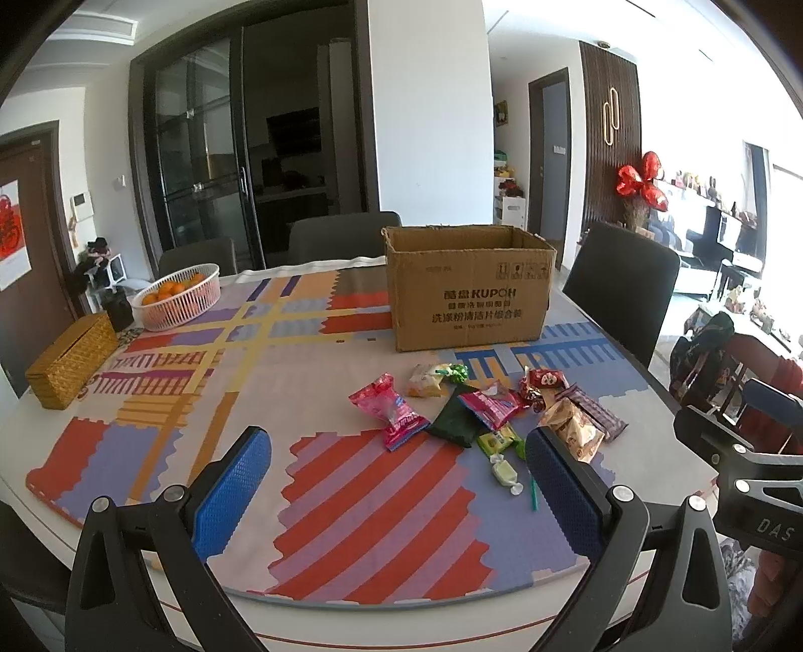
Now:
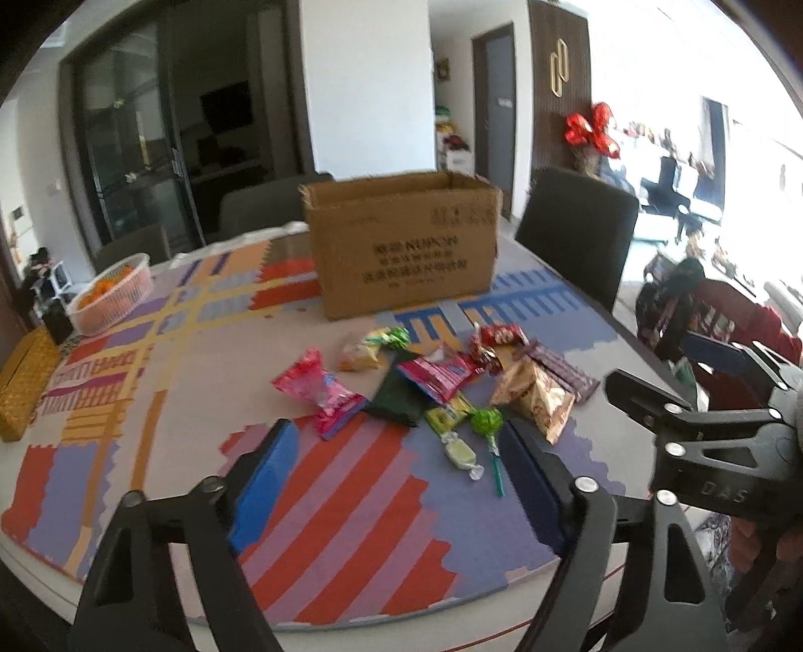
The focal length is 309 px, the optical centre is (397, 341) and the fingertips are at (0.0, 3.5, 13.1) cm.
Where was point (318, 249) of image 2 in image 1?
[396, 289]
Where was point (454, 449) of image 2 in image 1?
[500, 468]
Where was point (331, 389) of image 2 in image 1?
[401, 409]
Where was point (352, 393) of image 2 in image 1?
[416, 415]
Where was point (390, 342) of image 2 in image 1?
[452, 375]
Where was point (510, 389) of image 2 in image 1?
[551, 422]
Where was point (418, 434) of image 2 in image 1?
[471, 453]
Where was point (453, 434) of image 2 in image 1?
[500, 456]
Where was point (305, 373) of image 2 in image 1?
[379, 393]
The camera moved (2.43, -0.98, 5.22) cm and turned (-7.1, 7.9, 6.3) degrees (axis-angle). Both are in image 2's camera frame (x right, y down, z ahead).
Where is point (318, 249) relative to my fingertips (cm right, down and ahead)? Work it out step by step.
Same point in image 1: (396, 289)
Lens distortion: too large to triangulate
Depth by eye: about 31.8 cm
Right of the camera: about -8.6 cm
Down from the camera: about -10.0 cm
Offset = (right, down, depth) - fingertips = (-8.6, -10.0, 31.8) - (0.0, 3.5, 13.1) = (-8.6, -13.5, 18.7) cm
Between the fingers? no
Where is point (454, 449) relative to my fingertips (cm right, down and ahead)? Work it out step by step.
Same point in image 1: (500, 468)
Lens distortion: too large to triangulate
Depth by eye: about 23.3 cm
Right of the camera: about 4.5 cm
Down from the camera: about 8.7 cm
Offset = (right, down, depth) - fingertips = (4.5, 8.7, 23.3) - (0.0, 3.5, 13.1) = (4.5, 5.2, 10.2) cm
Between the fingers? no
